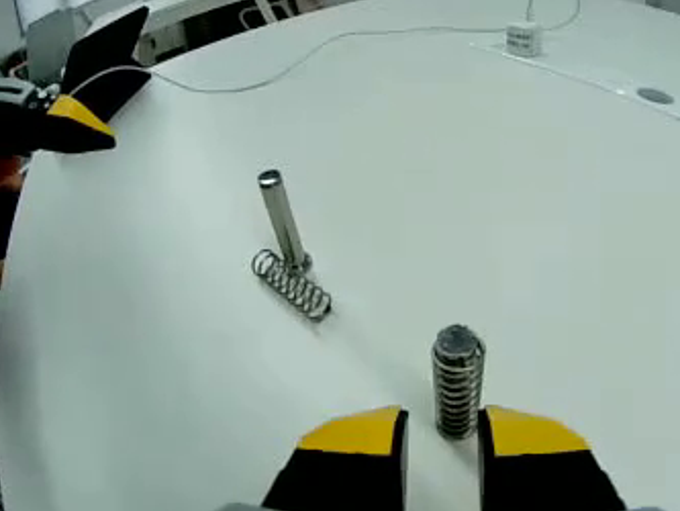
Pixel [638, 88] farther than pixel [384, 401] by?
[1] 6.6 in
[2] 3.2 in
[1]
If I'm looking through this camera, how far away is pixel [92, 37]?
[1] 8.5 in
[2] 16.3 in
[2]
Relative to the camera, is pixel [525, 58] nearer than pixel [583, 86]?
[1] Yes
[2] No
[2]
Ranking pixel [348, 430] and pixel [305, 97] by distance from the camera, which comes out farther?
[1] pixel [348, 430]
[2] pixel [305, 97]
[2]
